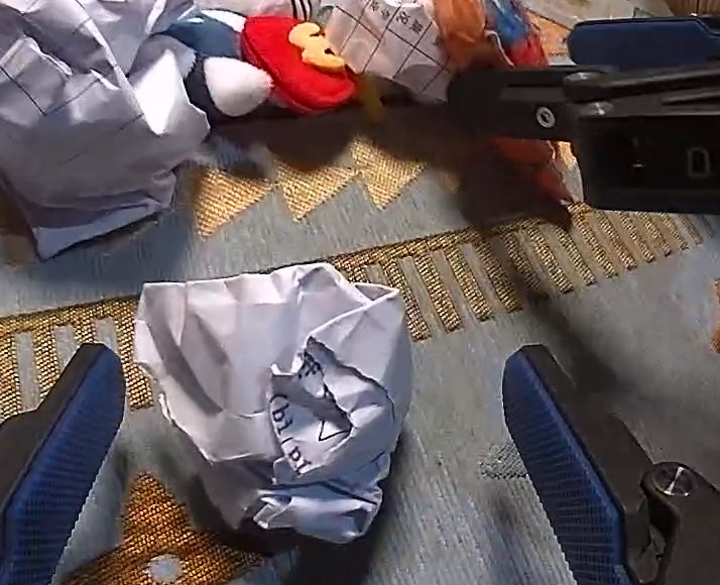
The camera sees pixel (98, 577) at a depth of 11 centimetres.
The camera sees pixel (151, 562) at a depth of 12 centimetres.
The camera sees pixel (561, 22) at a depth of 28 centimetres.
The camera sees pixel (475, 570) at a depth of 13 centimetres.
